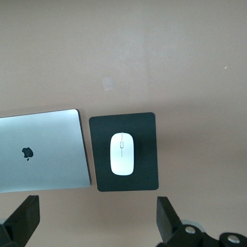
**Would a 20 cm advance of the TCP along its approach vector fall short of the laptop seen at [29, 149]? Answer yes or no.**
Yes

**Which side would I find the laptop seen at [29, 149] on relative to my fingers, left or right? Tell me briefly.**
The laptop seen at [29, 149]? left.

